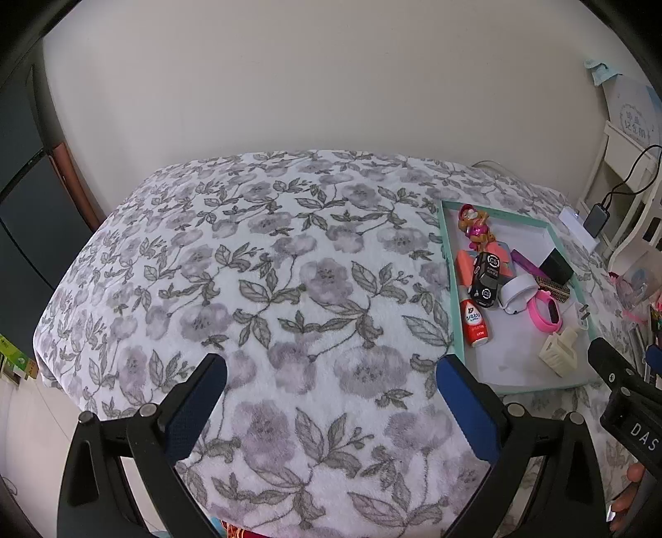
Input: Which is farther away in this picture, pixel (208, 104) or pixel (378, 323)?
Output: Pixel (208, 104)
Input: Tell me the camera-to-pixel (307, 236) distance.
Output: 37.6 cm
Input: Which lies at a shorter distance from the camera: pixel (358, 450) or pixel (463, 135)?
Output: Pixel (358, 450)
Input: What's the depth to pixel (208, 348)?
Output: 27.3 cm
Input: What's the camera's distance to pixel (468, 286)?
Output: 27.8 cm
